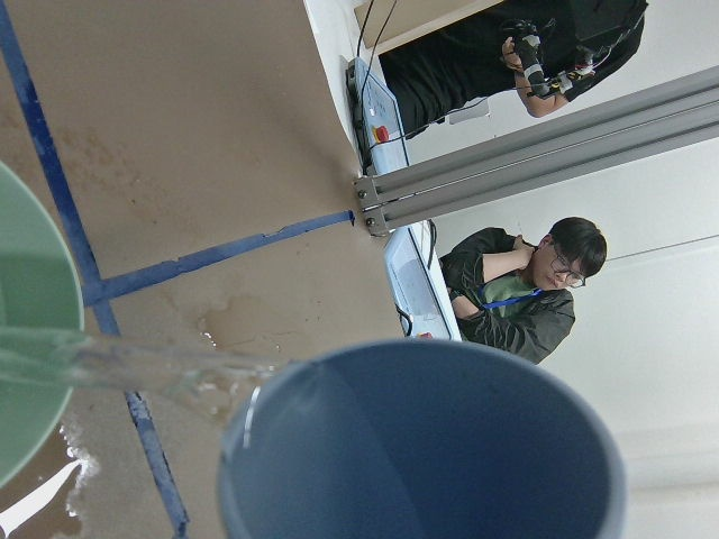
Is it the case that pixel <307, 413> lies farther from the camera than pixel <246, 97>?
No.

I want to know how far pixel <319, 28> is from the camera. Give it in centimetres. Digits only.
93

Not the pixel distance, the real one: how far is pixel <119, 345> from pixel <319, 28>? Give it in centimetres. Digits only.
83

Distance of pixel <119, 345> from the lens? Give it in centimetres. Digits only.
25

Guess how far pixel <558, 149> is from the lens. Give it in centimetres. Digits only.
51

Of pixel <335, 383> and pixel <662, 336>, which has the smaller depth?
pixel <335, 383>

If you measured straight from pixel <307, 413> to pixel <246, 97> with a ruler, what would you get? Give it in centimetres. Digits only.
33

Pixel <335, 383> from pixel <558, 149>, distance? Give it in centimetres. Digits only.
42

